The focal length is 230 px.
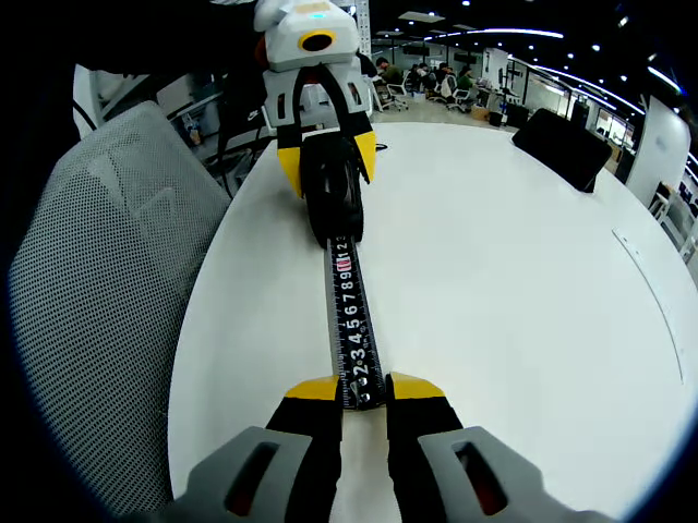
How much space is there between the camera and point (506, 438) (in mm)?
88

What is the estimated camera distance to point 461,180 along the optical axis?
274 mm

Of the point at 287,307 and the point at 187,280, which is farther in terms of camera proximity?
the point at 187,280

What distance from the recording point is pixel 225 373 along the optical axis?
0.423 ft

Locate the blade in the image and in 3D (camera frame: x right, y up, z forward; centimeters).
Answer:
[349, 311], at (-0.5, -2.8, 14.4)

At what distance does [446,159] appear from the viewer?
320 millimetres

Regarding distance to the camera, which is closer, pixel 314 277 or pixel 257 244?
pixel 314 277

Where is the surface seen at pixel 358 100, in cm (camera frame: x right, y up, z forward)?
(0.0, 15.4, 17.4)

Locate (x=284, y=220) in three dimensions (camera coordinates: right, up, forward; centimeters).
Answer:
(-7.8, 5.0, 23.5)

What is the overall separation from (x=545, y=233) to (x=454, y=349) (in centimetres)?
19.1

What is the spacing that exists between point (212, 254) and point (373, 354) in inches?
7.68

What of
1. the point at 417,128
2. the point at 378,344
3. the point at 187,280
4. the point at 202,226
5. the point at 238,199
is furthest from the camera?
the point at 417,128

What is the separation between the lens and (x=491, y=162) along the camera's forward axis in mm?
319

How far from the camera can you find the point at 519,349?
0.125 m

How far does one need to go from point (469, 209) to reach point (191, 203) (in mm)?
324

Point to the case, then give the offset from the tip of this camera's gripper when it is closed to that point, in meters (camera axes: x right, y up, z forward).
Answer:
(333, 195), offset (-0.022, 0.115, 0.040)

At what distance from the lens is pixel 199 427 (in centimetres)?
10.0

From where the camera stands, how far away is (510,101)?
9.557 ft

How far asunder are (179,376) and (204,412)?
40mm
